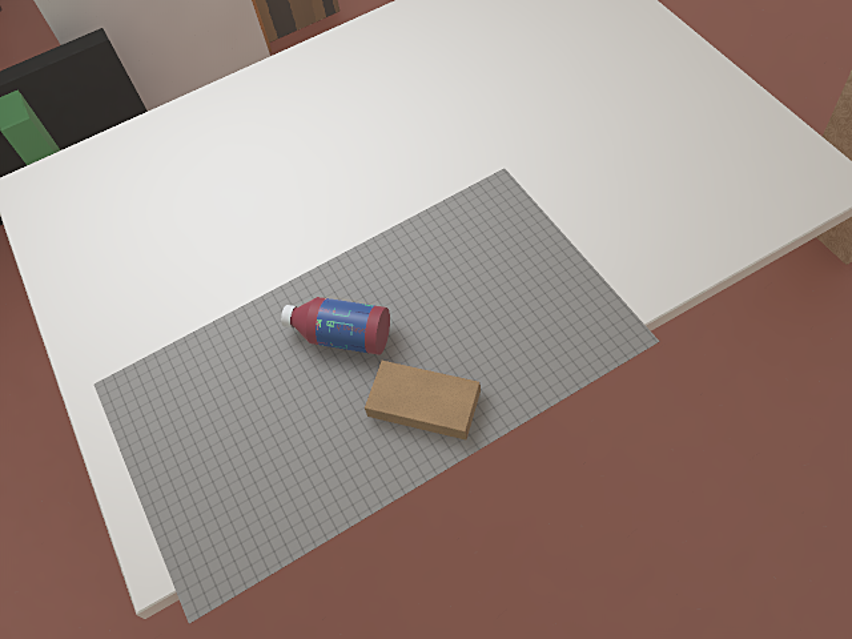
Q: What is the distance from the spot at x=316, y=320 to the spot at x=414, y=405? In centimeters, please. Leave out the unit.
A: 17
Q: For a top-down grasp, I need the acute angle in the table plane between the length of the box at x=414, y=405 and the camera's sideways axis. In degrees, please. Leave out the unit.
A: 17
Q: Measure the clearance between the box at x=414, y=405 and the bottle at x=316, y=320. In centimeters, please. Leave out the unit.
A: 1
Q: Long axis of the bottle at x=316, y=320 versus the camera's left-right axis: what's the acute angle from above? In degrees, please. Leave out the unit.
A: 14
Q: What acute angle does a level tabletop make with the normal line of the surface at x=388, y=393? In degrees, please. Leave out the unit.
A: 90
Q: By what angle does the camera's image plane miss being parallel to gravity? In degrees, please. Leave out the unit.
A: 58
